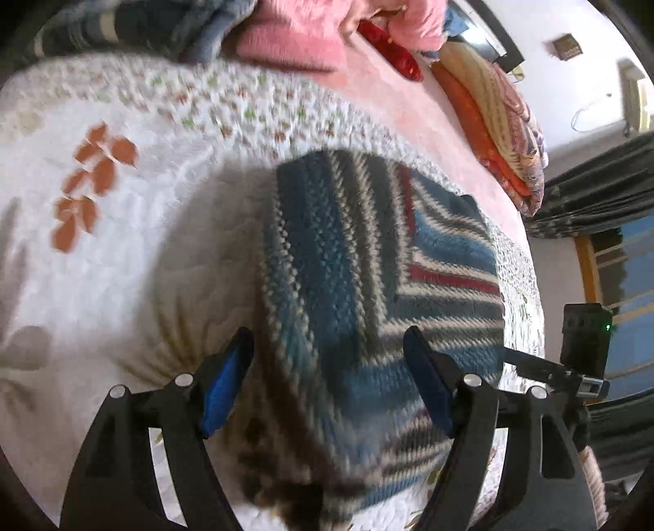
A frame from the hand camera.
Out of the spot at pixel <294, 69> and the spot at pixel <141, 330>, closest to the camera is the spot at pixel <141, 330>.
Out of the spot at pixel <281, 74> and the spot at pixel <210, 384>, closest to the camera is the spot at pixel <210, 384>.
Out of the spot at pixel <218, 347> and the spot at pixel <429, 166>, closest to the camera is the spot at pixel <218, 347>.
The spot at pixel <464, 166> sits 50.2 cm from the camera.
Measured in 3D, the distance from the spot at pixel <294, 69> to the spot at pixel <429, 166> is 25.6 cm.
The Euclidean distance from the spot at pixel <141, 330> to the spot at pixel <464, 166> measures 64.6 cm.
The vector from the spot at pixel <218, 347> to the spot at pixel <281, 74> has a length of 28.9 cm.
